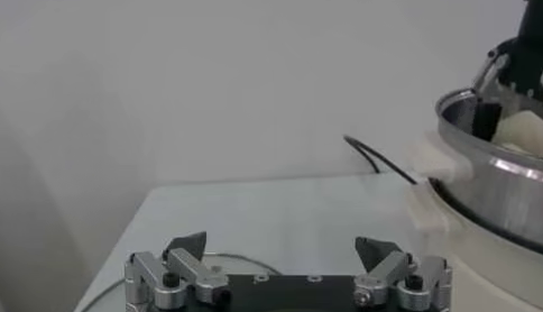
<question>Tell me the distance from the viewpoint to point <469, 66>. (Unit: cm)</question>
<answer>Looks like 65.5 cm.</answer>
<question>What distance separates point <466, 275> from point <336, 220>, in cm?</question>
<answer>They're about 25.2 cm apart.</answer>
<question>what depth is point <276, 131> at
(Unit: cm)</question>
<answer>Roughly 70.4 cm.</answer>
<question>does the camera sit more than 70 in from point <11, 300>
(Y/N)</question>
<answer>N</answer>
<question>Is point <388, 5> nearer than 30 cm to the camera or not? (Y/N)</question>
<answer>N</answer>
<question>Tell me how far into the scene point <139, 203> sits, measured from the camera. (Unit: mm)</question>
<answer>760 mm, roughly.</answer>
